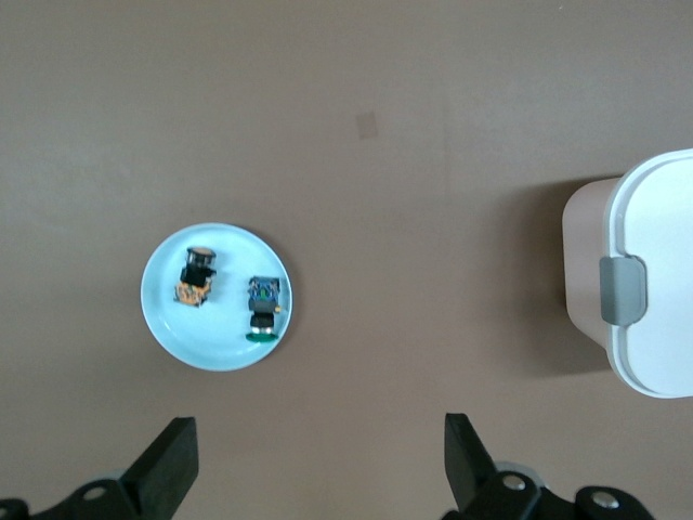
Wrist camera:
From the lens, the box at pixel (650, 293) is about 38.6 cm away.
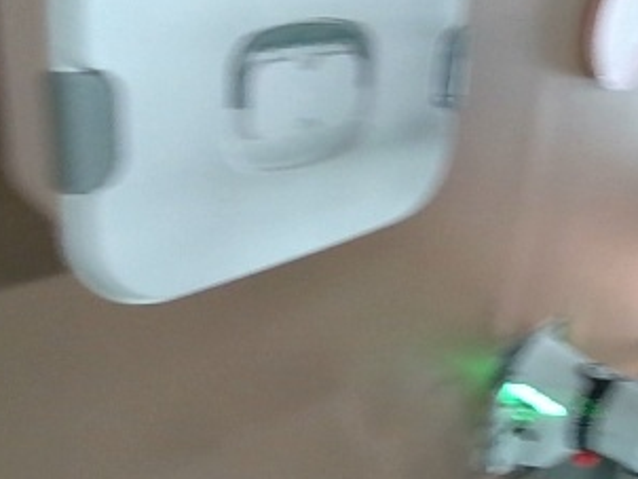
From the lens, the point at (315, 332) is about 87.6 cm away.
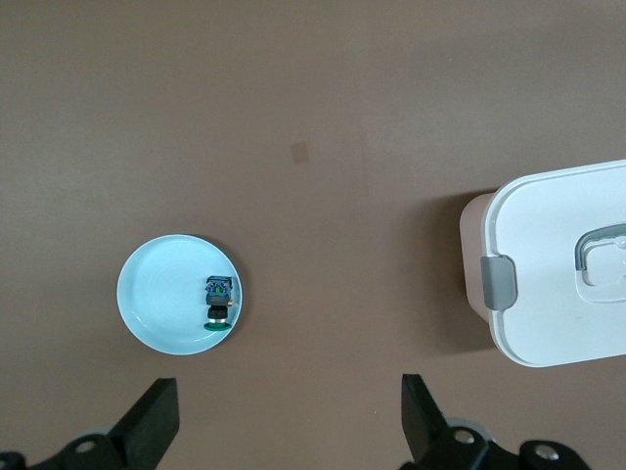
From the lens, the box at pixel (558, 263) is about 44.4 cm away.
